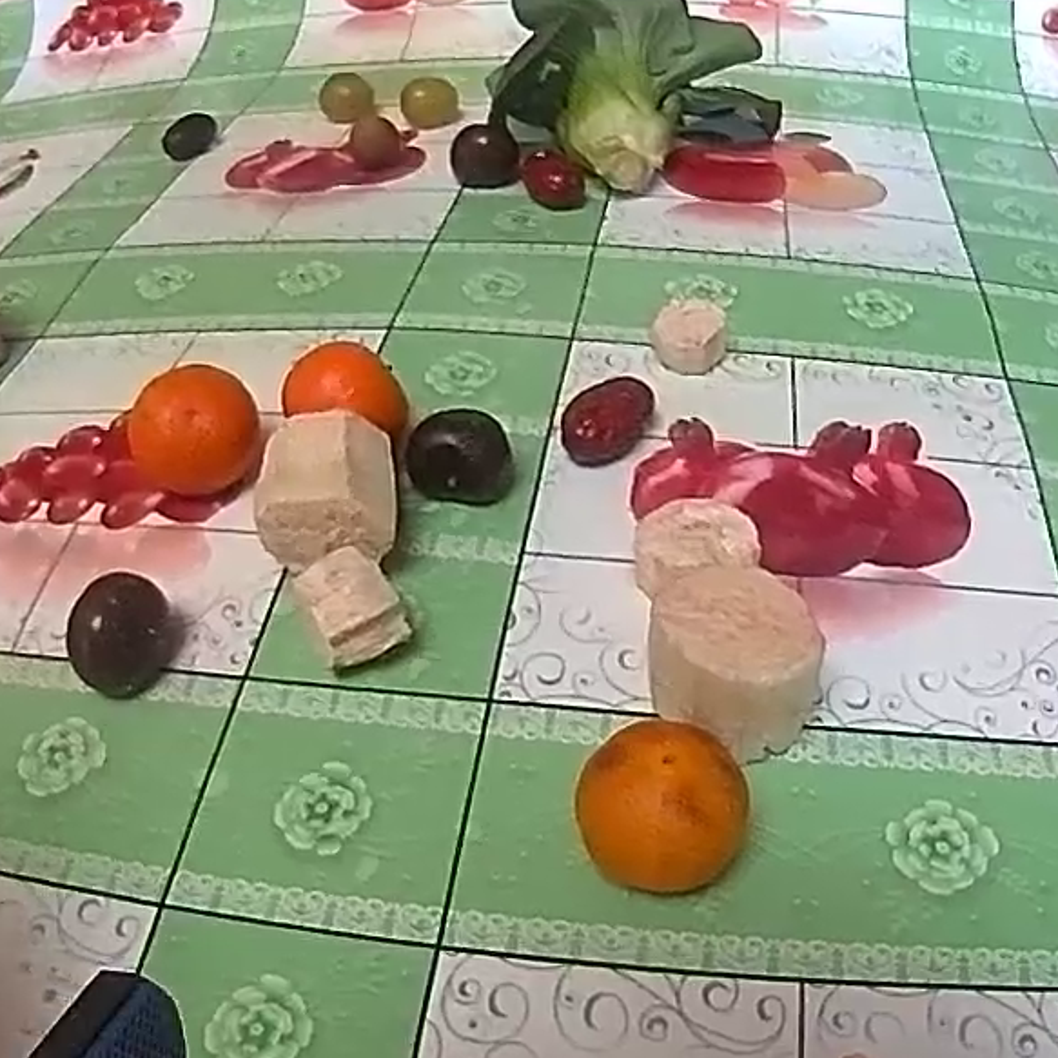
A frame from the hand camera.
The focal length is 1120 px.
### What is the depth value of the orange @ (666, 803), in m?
0.19 m

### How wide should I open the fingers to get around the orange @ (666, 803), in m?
0.03 m

